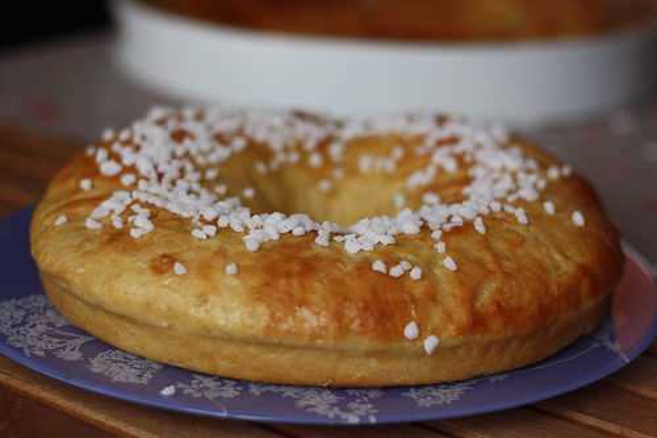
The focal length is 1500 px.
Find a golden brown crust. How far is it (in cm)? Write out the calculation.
Position in the image: (331, 280)
Edge pixels: (42, 275), (610, 286)
Span in the image = √((610 - 42)² + (286 - 275)²) = 568 px
True span ≈ 24.0 cm
Depth = focal length × true span / span in the image = 1500 × 24.0 / 568 = 63.4 cm
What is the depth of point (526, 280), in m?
0.65
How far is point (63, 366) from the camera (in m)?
0.62
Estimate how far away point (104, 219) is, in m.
0.67
